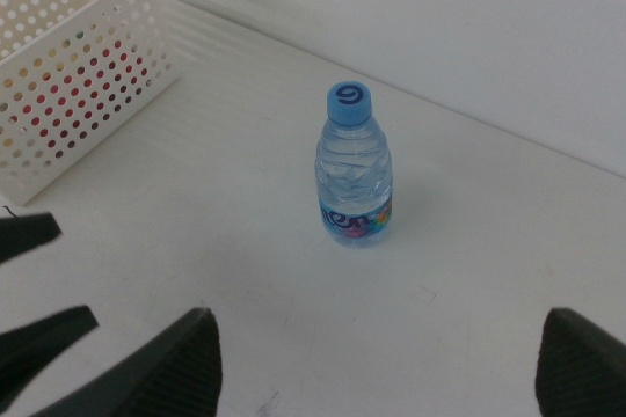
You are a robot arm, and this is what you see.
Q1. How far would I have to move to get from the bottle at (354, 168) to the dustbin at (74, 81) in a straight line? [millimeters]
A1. 292 millimeters

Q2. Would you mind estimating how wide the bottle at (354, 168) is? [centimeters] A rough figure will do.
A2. 6 centimeters

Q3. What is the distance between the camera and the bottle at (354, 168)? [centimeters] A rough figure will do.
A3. 39 centimeters

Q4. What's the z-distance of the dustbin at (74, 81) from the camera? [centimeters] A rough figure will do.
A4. 49 centimeters

